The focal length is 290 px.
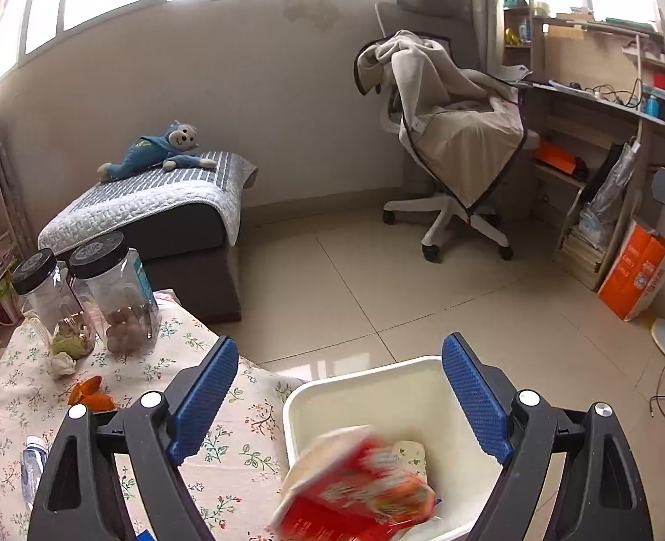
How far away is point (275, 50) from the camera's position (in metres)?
0.900

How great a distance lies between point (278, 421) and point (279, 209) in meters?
1.086

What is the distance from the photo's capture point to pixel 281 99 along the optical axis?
1.027 metres

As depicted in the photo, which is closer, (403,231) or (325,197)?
(403,231)

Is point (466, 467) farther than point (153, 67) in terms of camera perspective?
No

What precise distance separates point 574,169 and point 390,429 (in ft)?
4.338

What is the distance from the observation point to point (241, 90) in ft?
3.132

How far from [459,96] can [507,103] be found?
18.9 centimetres

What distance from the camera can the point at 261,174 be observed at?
3.856ft

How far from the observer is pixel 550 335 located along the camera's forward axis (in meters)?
0.677

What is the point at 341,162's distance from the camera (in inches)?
49.79

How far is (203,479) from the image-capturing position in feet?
0.717

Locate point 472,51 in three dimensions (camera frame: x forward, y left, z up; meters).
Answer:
(0.937, -0.629, 0.993)

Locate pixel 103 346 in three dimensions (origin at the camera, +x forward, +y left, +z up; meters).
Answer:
(0.353, 0.369, -0.125)

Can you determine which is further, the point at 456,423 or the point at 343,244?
the point at 343,244

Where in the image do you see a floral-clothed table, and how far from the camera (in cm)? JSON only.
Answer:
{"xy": [232, 427], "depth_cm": 27.4}

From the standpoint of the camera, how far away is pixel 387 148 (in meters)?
1.295

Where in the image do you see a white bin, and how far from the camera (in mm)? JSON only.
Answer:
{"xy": [384, 375], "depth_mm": 339}

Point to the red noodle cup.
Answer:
(355, 494)

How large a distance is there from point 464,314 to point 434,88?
700mm
